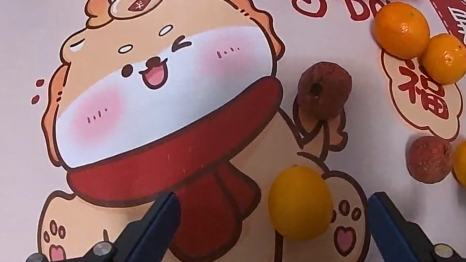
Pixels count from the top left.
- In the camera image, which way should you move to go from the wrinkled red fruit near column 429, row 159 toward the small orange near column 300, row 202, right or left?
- Left
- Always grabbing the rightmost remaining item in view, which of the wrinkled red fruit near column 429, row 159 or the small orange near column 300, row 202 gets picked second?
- The small orange
